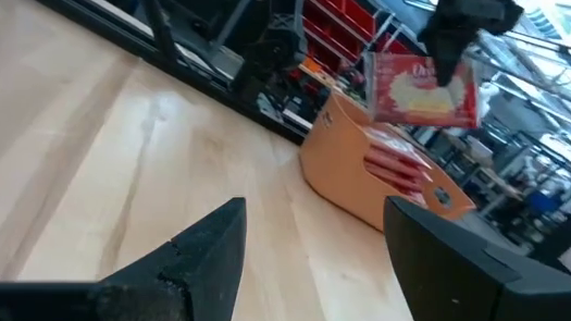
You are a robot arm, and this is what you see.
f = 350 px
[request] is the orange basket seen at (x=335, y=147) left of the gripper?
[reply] no
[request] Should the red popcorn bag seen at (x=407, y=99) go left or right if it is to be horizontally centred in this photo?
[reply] left
